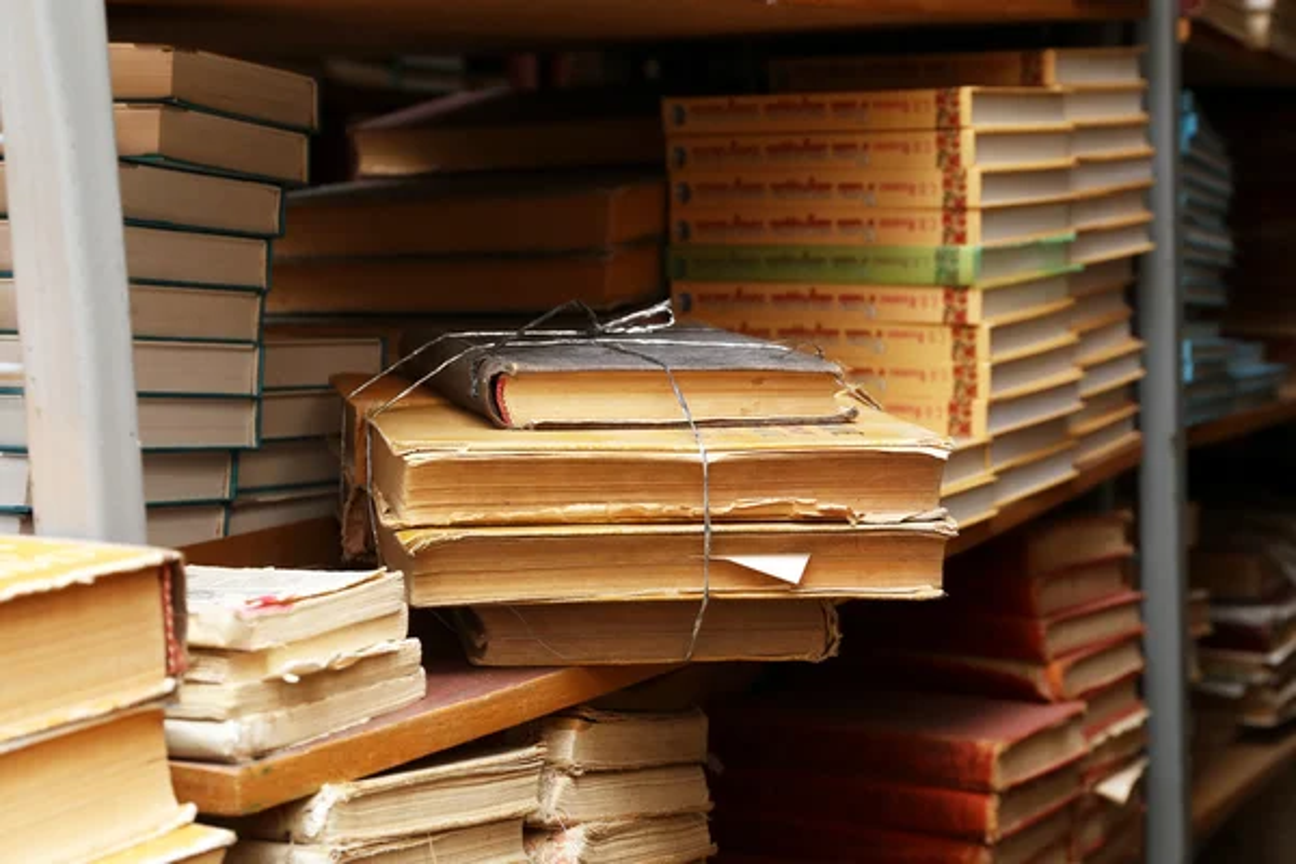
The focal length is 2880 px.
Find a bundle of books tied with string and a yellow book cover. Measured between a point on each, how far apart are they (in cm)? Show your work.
Bundle of books tied with string: pixel (638, 493), depth ≈ 106.0 cm
Yellow book cover: pixel (869, 109), depth ≈ 136.3 cm
Offset across the image ≈ 20.6 cm
Depth offset = 136.3 - 106.0 = 30.3 cm
Straight-line distance = √(offset across the image² + depth offset²) = √(20.6² + 30.3²) = 36.6 cm
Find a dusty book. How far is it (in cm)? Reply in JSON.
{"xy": [644, 471], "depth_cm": 105.8}
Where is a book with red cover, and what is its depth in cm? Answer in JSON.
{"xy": [906, 737], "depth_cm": 145.7}
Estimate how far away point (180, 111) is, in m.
1.130
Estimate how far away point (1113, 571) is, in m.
1.698
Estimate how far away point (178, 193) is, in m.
1.137
